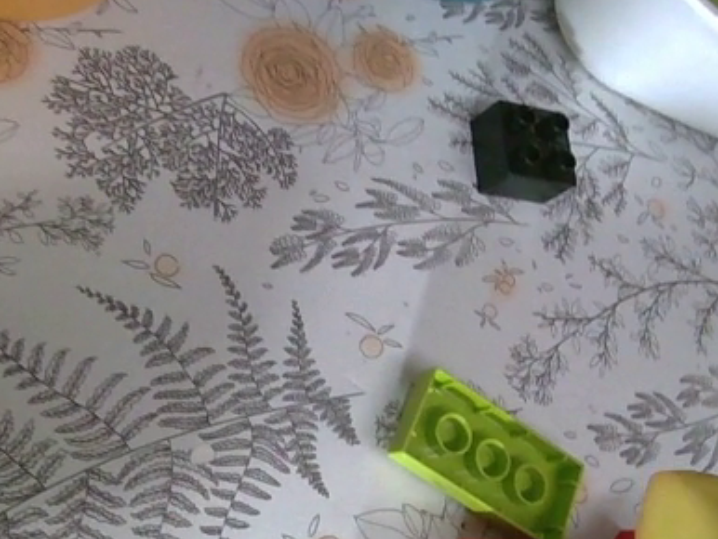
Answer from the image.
In this image, the farther of the lime-green brick at (484,456) and the lone black brick at (519,147) from the gripper's fingertips is the lone black brick.
For horizontal centring in the image, the white tub at (676,58) has to move to the left.
The lime-green brick at (484,456) is the target; the vertical direction the white tub at (676,58) needs to travel in the image is down.
